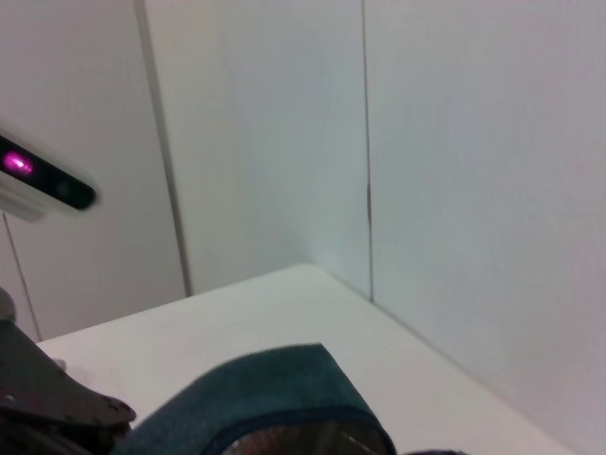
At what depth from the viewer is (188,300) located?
2.386 feet

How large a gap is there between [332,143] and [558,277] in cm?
29.7

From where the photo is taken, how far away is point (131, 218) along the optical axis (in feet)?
4.767

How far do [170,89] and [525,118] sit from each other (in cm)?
86.2

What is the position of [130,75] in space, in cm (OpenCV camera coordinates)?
(-41.2, -35.5, 132.8)

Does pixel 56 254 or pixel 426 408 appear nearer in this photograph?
pixel 426 408

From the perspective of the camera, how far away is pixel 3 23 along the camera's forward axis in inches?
47.84

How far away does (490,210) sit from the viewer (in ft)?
1.556

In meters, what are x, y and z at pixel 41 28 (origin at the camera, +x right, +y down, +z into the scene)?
(-0.575, -0.431, 1.241)

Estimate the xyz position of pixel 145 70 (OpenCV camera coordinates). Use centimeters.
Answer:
(-38.1, -36.9, 133.8)

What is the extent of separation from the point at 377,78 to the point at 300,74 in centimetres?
14.3

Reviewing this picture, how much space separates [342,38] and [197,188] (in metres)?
0.636

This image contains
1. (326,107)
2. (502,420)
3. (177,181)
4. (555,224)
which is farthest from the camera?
(177,181)

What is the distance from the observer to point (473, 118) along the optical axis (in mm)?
462

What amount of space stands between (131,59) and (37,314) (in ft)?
2.237

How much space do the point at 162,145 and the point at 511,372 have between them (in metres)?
1.093

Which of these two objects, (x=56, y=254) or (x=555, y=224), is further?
(x=56, y=254)

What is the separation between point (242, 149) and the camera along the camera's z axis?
0.888 metres

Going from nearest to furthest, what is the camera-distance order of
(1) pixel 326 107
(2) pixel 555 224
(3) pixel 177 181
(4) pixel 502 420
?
(2) pixel 555 224 < (4) pixel 502 420 < (1) pixel 326 107 < (3) pixel 177 181

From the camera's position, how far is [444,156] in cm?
50.2

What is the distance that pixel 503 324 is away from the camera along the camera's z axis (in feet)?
1.638

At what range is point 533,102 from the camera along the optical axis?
412 millimetres

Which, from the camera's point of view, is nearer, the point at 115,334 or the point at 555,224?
the point at 555,224
